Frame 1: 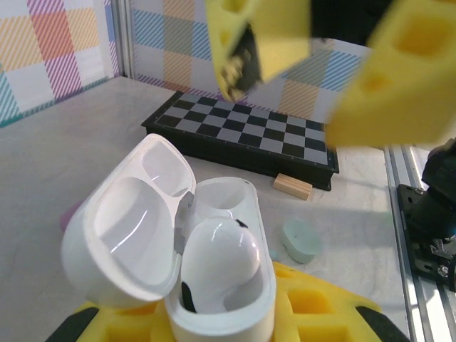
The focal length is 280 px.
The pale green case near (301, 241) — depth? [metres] ~0.359 m
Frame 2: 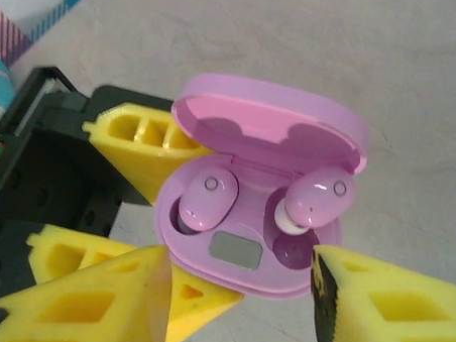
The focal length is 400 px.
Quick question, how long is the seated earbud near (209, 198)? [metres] ~0.022 m
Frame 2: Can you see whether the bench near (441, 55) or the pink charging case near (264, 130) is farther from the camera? the bench
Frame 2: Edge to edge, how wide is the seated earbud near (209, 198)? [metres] ~0.015 m
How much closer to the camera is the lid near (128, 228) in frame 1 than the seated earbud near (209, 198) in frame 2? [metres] 0.063 m
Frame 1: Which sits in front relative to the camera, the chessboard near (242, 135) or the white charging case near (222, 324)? the white charging case
